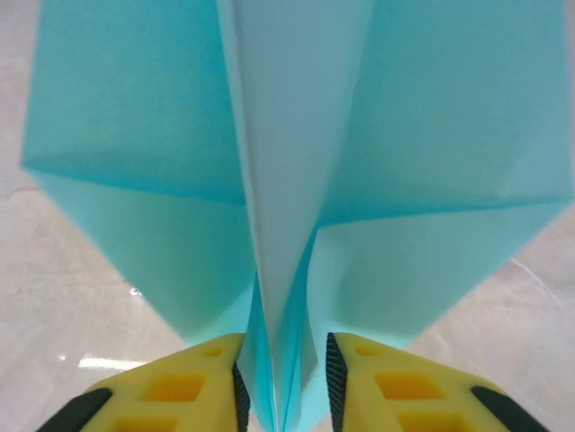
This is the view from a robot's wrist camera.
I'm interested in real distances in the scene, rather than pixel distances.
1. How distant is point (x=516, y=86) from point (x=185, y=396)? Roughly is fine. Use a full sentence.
The real-world distance between point (x=185, y=396) and point (x=516, y=86) is approximately 4 in.
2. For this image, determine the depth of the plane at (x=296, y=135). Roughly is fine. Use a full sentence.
The estimated depth of the plane at (x=296, y=135) from the camera is 3 in.
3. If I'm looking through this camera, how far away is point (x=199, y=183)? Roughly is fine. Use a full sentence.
Point (x=199, y=183) appears at a camera distance of 4 in.
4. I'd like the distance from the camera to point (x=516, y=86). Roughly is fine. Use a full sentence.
Along the camera's viewing axis, point (x=516, y=86) is 3 in out.
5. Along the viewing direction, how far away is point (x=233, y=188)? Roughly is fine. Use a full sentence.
Seen from the camera, point (x=233, y=188) lies at a depth of 4 in.
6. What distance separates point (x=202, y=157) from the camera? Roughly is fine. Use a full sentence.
Seen from the camera, point (x=202, y=157) lies at a depth of 4 in.
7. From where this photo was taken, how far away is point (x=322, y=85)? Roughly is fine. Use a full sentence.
From the lens, point (x=322, y=85) is about 3 in away.
